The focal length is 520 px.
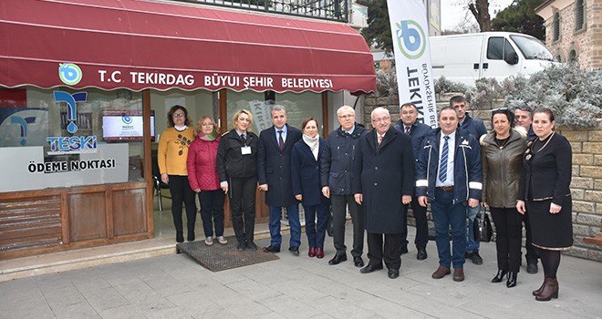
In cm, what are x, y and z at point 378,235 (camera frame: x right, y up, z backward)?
(87, -85, -581)

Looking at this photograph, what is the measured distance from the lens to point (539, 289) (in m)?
4.92

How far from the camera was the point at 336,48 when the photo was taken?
7719mm

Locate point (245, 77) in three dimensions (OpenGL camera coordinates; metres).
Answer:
(-0.71, 1.05, -6.71)

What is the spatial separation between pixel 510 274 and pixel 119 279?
4128mm

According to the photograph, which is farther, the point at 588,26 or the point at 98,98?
the point at 588,26

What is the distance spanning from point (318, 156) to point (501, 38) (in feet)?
25.3

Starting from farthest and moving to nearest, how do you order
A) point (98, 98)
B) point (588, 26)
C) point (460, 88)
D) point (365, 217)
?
point (588, 26)
point (460, 88)
point (98, 98)
point (365, 217)

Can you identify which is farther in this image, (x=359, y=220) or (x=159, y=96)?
(x=159, y=96)

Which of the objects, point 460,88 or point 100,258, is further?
point 460,88

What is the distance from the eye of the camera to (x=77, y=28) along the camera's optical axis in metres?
5.75

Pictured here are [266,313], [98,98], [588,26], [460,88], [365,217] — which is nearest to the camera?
[266,313]

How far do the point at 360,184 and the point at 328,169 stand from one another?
54cm

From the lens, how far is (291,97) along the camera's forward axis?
8.47 m

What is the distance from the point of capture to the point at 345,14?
8.66 m

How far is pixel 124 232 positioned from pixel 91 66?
2316mm

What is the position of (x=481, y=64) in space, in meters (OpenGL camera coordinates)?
(4.19, 2.22, -12.09)

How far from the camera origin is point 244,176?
650cm

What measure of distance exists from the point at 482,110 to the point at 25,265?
6158 mm

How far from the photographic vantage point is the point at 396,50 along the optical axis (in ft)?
24.3

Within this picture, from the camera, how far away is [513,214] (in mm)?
5168

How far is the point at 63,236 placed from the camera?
642 centimetres

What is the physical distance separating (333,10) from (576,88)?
12.9ft
